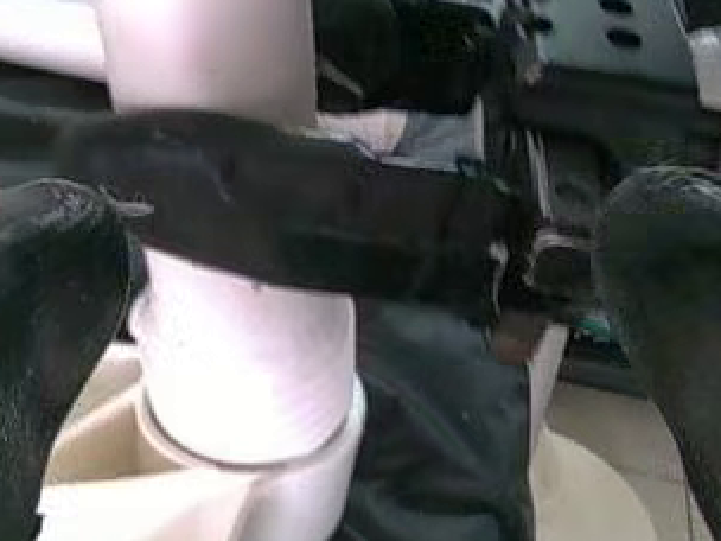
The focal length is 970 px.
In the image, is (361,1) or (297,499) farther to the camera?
(297,499)

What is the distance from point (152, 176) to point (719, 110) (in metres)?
0.085

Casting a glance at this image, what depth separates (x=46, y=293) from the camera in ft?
0.256

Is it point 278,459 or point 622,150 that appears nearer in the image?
point 622,150

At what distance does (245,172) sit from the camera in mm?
143

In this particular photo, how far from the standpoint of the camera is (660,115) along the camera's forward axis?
0.146 metres

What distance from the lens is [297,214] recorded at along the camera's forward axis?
0.145 metres

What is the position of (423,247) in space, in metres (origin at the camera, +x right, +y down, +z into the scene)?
(0.009, -0.004, 0.150)

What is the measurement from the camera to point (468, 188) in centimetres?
14.7

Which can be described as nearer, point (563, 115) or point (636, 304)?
point (636, 304)

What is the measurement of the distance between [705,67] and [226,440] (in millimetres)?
134

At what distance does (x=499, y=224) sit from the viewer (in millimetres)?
150

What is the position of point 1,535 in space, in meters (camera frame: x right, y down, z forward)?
(-0.027, 0.019, 0.071)

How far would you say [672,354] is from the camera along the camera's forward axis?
90 millimetres

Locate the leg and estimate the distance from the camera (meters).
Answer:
[198,10], 0.142 meters

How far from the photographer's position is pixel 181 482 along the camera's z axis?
0.228 meters

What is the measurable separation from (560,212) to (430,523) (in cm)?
15.5
